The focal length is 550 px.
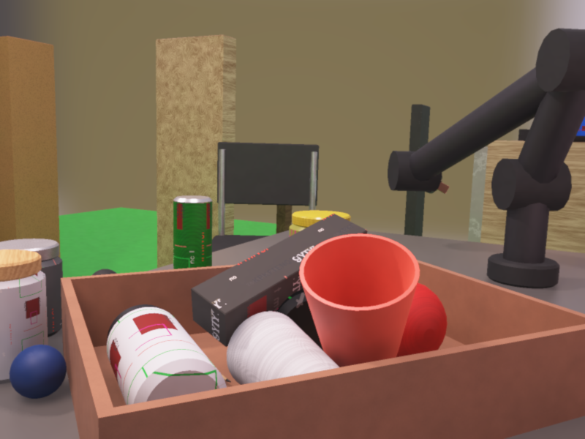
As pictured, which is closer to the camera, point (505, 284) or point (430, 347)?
point (430, 347)

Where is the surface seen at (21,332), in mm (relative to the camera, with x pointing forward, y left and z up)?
(478, 234, -97)

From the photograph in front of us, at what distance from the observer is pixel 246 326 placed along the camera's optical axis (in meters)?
0.45

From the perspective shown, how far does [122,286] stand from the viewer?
1.850 feet

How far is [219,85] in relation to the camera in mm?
2890

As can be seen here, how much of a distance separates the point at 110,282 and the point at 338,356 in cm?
26.7

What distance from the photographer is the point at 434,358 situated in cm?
37.1

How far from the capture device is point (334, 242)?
0.43m

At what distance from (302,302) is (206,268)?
0.15 meters

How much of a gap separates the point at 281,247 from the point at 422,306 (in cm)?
14.0

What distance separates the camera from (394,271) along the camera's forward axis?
1.385 feet

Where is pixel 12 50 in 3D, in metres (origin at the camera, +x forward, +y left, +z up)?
(2.399, 1.211, 0.733)

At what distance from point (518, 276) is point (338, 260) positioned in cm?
52.6

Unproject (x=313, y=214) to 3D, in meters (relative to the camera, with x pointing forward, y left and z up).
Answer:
(0.767, -0.029, 0.007)

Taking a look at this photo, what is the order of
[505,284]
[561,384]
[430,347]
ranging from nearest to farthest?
[561,384], [430,347], [505,284]

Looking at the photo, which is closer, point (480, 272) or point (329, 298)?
point (329, 298)

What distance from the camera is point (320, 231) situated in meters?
0.55

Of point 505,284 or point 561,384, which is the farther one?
point 505,284

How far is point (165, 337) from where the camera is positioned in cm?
41.0

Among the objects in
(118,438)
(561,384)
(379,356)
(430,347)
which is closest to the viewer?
(118,438)

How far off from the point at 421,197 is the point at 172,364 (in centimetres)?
261.8

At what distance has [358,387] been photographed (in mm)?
347

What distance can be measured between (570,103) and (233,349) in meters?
0.59
